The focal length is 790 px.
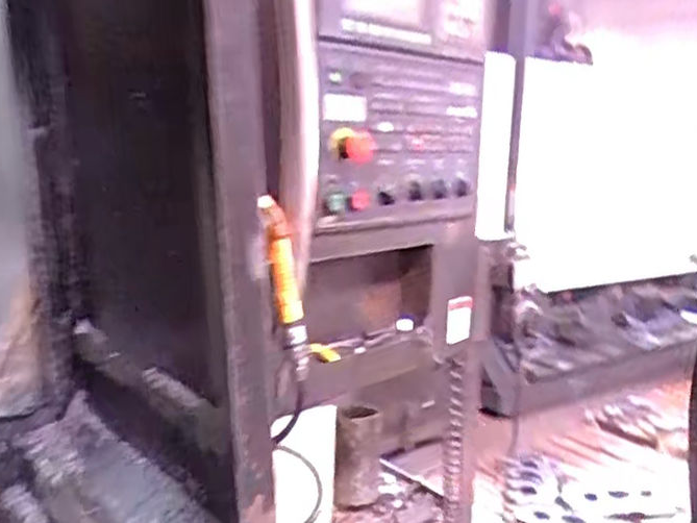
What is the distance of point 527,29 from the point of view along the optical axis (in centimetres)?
138.2

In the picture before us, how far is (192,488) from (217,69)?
0.60m

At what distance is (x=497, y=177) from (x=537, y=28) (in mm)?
272

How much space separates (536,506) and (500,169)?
1794 millimetres

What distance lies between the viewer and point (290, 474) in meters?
1.16

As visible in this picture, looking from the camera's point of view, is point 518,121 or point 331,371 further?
point 518,121

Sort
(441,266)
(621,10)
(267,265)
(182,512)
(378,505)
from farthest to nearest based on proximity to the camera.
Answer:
(378,505) → (621,10) → (441,266) → (182,512) → (267,265)

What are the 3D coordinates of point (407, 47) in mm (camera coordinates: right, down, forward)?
(85, -307, 1130)

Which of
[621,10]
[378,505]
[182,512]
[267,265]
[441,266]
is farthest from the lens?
[378,505]

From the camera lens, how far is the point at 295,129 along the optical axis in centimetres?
101.3

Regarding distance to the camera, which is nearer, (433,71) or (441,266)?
(433,71)

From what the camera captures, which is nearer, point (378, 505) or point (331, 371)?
point (331, 371)

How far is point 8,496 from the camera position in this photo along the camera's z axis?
143.7cm

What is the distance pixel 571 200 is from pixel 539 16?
39.2 centimetres

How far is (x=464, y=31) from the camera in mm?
1261

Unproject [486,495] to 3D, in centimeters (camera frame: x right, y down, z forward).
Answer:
(48.8, 83.0, 278.1)

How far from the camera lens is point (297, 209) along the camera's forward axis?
3.459 feet

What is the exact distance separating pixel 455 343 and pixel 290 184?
1.694ft

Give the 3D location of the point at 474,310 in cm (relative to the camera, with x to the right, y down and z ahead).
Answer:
(22.4, 8.8, 139.2)

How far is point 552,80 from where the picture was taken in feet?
4.66

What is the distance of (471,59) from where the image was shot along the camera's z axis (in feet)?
4.14

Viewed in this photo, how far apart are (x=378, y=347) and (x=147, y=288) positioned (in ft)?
1.96

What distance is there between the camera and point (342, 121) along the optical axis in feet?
3.37
